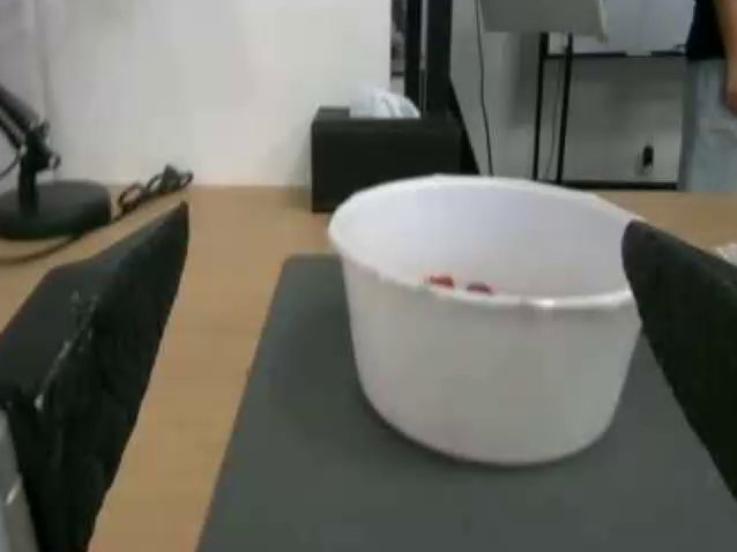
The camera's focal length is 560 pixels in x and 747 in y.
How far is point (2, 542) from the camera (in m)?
0.06
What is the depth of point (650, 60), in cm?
276.0
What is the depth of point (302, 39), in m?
0.85
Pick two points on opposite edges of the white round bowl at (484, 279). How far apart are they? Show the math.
True size ~ 21.6 cm
Opposite edges: (479, 179), (494, 461)
Size in pixels = sqrt((494 - 479)**2 + (461 - 179)**2) = 282 px
